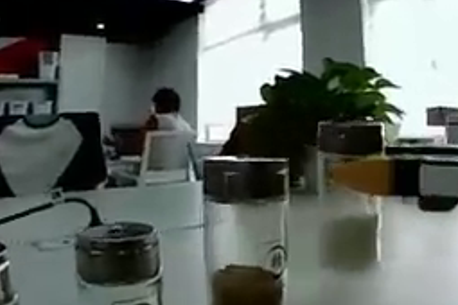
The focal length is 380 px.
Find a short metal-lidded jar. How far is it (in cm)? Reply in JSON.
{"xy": [347, 239], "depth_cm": 28.6}
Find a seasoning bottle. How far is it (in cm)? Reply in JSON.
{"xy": [243, 189], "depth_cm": 21.6}
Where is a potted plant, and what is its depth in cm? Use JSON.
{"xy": [347, 94], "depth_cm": 90.2}
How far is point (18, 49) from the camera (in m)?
4.317
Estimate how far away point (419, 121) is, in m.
2.351
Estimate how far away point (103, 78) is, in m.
5.015
